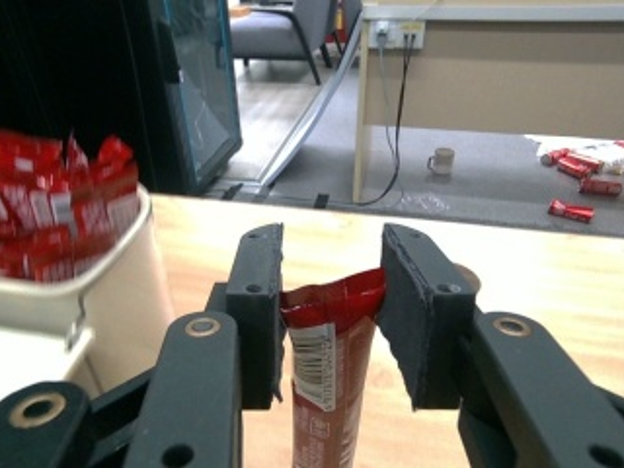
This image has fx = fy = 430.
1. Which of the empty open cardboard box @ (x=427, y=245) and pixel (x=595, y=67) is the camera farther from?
Not visible.
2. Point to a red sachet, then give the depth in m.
(x=322, y=375), 0.096 m
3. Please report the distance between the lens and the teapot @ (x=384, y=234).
No teapot in this image.
